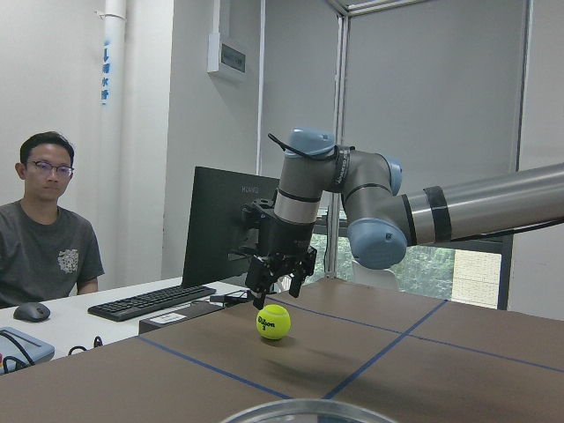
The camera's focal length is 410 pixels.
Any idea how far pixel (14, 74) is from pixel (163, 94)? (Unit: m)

0.794 metres

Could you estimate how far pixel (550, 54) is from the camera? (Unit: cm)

203.4 centimetres

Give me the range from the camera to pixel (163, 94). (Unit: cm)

235.7 centimetres

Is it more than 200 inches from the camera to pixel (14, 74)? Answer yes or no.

no

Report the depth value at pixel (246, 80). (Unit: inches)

113.1 inches

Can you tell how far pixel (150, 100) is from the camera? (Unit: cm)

240.5 centimetres

